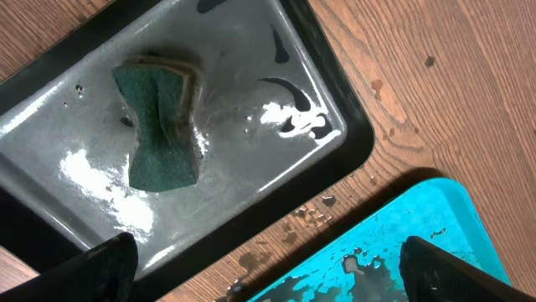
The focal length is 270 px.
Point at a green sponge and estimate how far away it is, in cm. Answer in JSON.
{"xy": [153, 85], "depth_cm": 17.8}
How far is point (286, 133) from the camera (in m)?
0.236
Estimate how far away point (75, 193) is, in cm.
22.3
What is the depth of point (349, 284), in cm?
30.7
